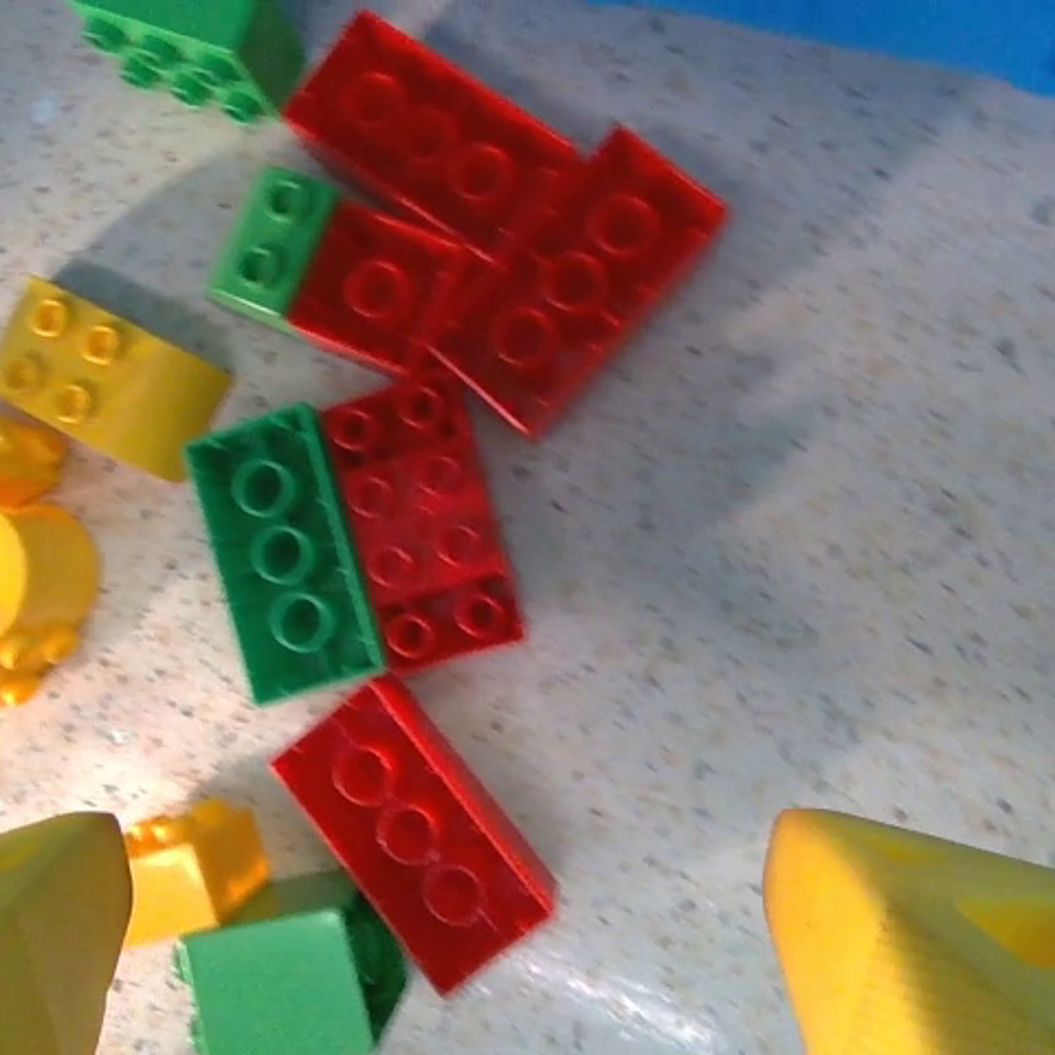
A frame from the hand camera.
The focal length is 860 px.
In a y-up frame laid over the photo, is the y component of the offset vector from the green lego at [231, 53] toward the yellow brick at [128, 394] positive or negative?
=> Negative.
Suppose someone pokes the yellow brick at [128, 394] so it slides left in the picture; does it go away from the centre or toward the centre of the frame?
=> Away from the centre.
